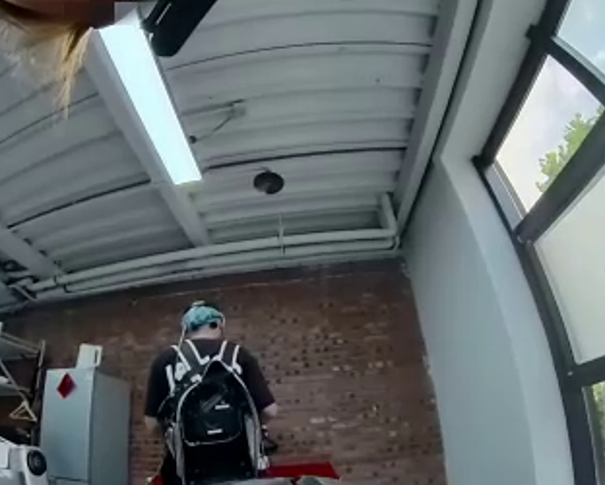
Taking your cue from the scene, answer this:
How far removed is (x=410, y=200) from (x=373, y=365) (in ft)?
4.832

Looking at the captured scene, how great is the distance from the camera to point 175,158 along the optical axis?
1.773 meters

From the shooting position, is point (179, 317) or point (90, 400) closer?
point (90, 400)

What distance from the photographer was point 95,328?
8.775ft

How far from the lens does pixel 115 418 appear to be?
1.865 meters

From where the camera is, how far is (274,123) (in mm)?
2146

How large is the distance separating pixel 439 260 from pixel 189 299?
2.322 meters

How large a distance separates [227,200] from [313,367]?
1.666 meters

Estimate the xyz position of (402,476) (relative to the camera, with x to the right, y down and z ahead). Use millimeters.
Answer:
(824, 1790, 1763)

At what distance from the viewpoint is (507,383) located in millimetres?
1247

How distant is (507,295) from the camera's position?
1431 mm

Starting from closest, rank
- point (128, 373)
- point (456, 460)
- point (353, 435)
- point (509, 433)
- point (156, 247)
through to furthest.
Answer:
1. point (509, 433)
2. point (456, 460)
3. point (353, 435)
4. point (128, 373)
5. point (156, 247)

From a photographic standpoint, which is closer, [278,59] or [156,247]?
[278,59]

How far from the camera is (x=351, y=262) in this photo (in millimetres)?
2959

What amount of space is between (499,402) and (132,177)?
304.2 centimetres

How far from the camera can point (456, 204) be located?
1.887m

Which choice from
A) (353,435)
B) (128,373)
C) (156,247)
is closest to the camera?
(353,435)

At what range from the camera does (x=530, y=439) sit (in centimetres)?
98.3

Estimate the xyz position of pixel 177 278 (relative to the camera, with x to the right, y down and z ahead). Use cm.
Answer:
(-126.8, 32.1, 286.0)

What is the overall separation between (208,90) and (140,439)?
2749 mm

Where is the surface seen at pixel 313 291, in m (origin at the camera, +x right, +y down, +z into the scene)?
(0.102, 0.464, 2.786)

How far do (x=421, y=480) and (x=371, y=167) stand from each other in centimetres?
263.3

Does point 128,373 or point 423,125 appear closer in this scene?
point 423,125
